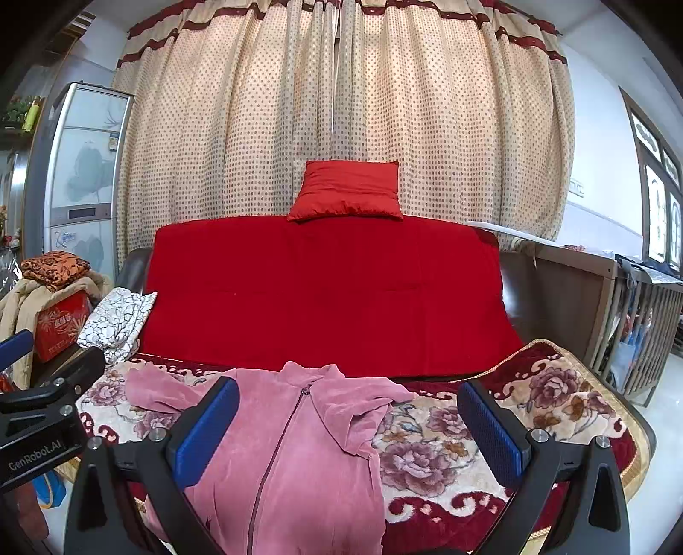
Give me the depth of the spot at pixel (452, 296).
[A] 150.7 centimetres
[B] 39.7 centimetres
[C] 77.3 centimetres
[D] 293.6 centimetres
[C]
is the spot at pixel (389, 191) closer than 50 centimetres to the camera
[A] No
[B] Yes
[A]
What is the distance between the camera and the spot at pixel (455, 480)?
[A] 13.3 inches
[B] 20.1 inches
[A]
